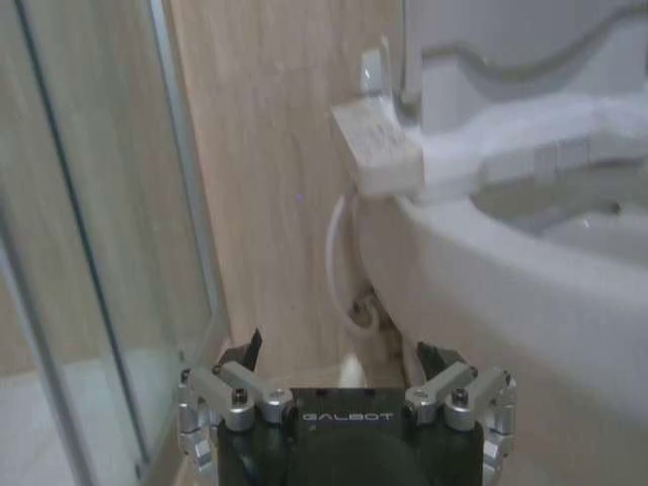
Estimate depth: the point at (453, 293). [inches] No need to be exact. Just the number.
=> 13
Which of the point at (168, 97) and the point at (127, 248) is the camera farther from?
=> point at (168, 97)
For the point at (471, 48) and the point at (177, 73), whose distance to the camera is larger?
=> point at (177, 73)
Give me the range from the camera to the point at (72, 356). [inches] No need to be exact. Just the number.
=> 17
